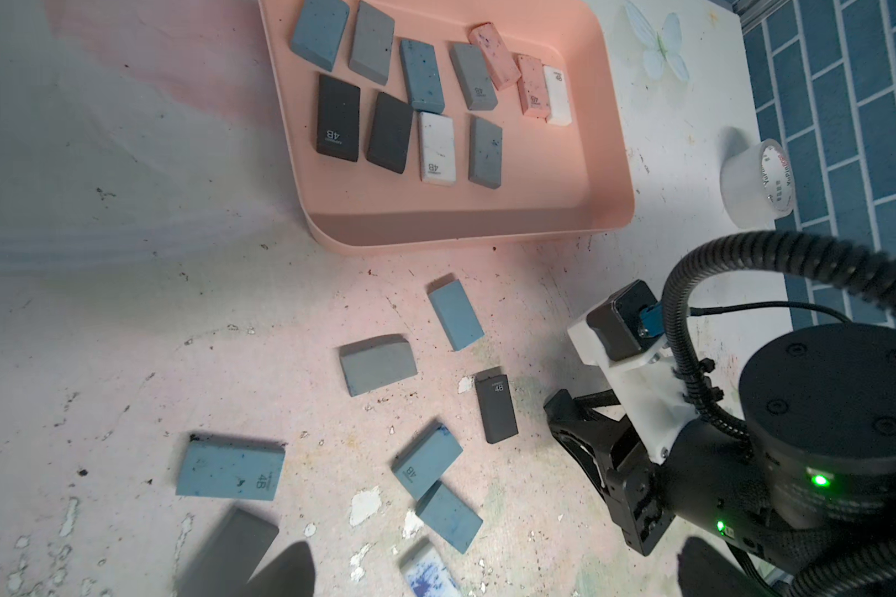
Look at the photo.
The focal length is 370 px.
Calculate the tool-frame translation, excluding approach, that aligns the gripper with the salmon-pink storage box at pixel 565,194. 6.5 cm right, 4.1 cm up
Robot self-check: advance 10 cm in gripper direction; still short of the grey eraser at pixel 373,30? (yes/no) Yes
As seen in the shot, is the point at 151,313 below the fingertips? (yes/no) No
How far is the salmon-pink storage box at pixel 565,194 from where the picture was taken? 34.6 cm
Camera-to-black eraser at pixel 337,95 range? 23.8 cm
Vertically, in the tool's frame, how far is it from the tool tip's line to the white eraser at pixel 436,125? 9.3 cm up
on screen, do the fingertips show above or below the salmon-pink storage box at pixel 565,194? Below
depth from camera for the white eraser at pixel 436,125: 26.9 cm
